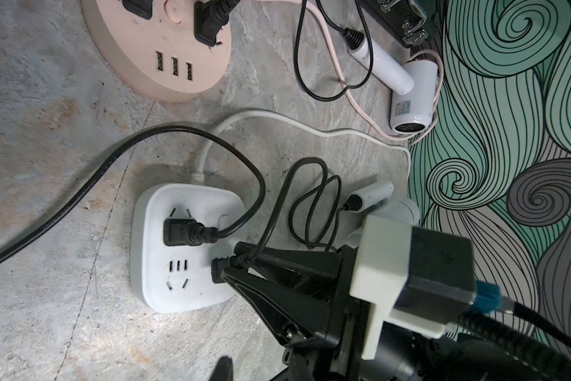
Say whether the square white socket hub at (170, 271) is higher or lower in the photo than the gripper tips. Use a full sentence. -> The square white socket hub at (170, 271) is higher in the photo.
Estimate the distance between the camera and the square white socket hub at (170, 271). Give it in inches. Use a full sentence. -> In this image, the depth of the square white socket hub at (170, 271) is roughly 8 in.
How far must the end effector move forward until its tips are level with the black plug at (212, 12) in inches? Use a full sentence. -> Projected onto the approach axis, the distance from the fingertips to the black plug at (212, 12) comes to 7 in.
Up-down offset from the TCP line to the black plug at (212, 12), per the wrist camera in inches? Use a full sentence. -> Seen from the wrist camera, the black plug at (212, 12) sits off the gripper axis vertically, at 5 in up.
